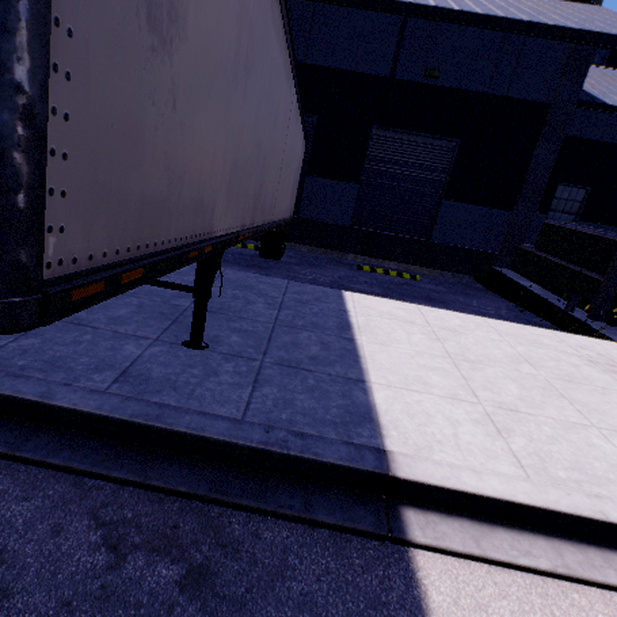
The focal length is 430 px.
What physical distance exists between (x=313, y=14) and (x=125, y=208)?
51.1 feet

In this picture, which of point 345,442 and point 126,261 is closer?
point 126,261

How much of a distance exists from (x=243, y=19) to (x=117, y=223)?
97.5 inches

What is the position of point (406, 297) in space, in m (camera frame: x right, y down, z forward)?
(2.56, -0.26, 11.89)

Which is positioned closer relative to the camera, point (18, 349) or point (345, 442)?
point (345, 442)

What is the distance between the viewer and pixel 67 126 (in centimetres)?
138

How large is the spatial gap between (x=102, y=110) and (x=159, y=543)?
252cm

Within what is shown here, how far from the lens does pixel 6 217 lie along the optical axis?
121 centimetres

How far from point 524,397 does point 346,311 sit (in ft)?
9.57

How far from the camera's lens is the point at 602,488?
3.88 metres

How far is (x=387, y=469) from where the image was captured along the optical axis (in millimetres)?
3460

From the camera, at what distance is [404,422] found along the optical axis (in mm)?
4252

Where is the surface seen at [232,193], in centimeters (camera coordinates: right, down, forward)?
(-76, -112, 427)

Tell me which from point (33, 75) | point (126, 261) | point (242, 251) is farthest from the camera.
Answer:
point (242, 251)

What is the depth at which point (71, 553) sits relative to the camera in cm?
247

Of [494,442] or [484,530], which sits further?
[494,442]

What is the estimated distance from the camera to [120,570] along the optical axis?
2.45 metres

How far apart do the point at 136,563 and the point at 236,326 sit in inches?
137

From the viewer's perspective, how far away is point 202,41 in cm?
257

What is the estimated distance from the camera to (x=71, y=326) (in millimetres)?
4755

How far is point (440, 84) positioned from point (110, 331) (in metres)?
14.4

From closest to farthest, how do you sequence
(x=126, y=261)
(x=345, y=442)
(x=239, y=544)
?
(x=126, y=261) < (x=239, y=544) < (x=345, y=442)

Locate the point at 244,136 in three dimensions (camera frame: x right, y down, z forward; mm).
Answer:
(-651, -1706, 4355)
